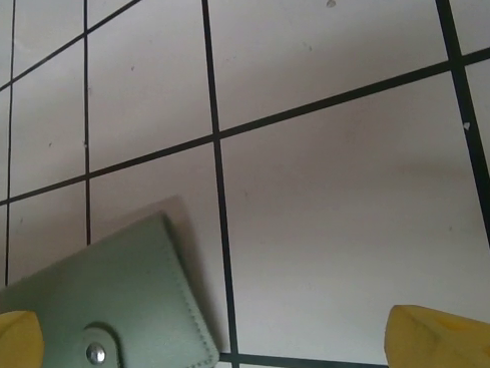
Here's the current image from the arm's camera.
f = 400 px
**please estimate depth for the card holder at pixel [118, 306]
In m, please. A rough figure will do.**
Maybe 0.19 m.

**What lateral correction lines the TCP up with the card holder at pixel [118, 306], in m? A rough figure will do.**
0.04 m left or so.

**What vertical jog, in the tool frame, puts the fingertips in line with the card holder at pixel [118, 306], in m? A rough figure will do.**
Move 0.06 m down.

